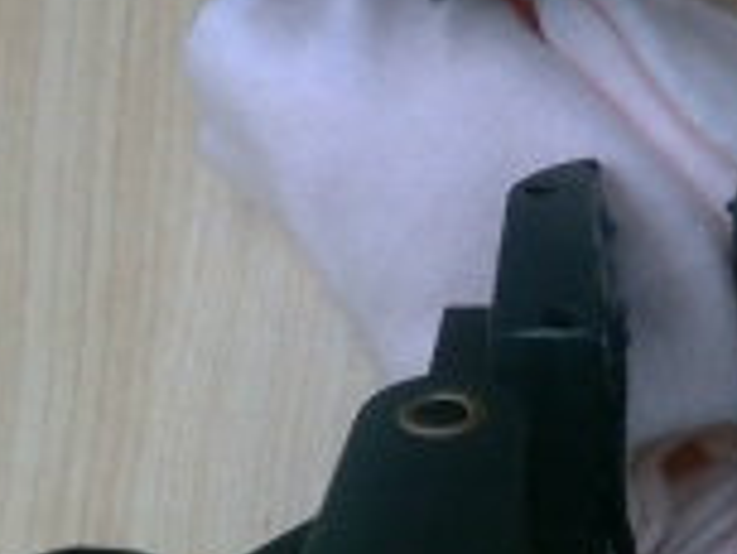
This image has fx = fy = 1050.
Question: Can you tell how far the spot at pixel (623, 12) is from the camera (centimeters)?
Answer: 10.0cm

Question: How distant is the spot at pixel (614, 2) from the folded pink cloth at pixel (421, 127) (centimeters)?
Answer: 2.3cm

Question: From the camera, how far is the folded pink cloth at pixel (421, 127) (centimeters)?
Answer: 10.1cm

